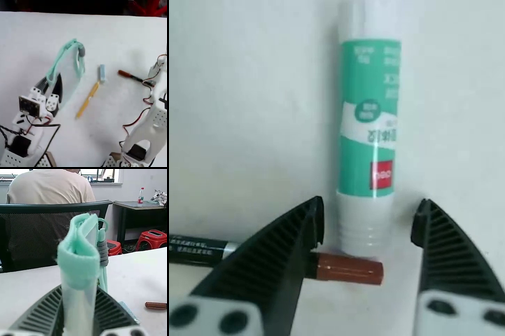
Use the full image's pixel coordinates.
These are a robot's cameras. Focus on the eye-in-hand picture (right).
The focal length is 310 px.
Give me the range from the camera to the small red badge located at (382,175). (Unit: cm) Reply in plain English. The small red badge located at (382,175) appears at a camera distance of 12.8 cm.
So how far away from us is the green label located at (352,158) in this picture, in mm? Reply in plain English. From the viewpoint of this photo, the green label located at (352,158) is 127 mm away.
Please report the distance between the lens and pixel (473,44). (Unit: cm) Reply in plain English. Measured from the camera, pixel (473,44) is 13.7 cm away.
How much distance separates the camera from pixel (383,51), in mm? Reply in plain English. The depth of pixel (383,51) is 117 mm.
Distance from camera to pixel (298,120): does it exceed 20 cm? No.
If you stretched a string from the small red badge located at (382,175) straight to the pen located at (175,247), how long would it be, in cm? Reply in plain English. The small red badge located at (382,175) and the pen located at (175,247) sit about 9.6 cm from each other.
